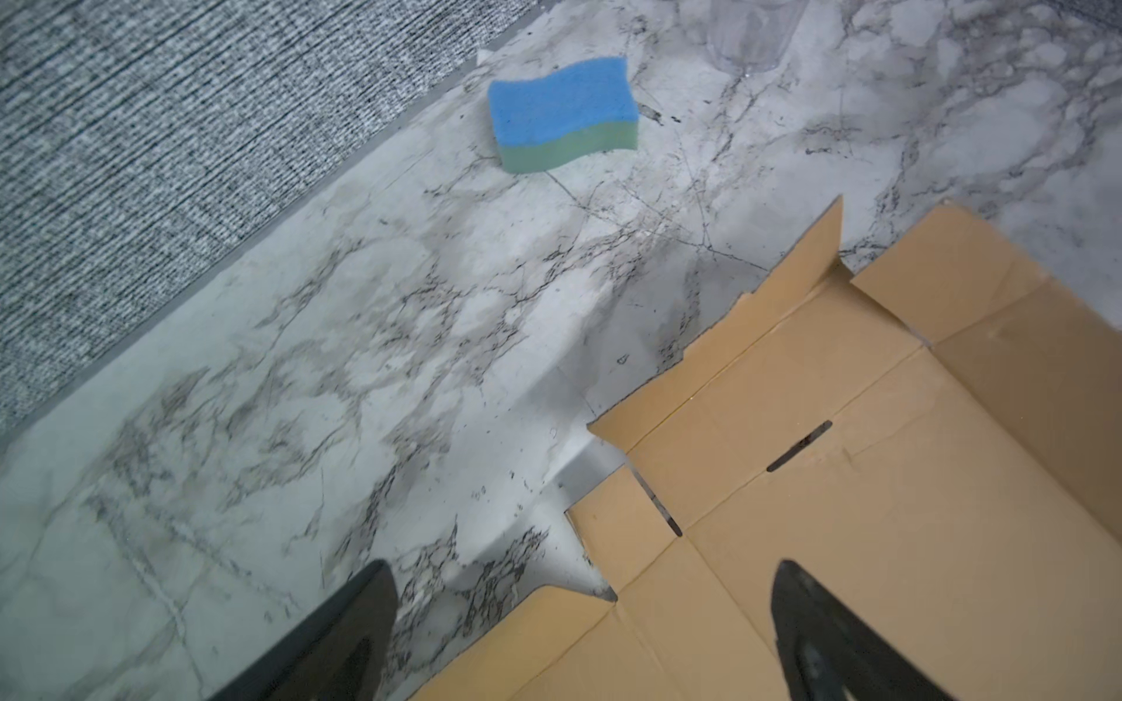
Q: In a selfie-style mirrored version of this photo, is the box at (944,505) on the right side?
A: no
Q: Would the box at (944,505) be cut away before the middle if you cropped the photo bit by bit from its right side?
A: yes
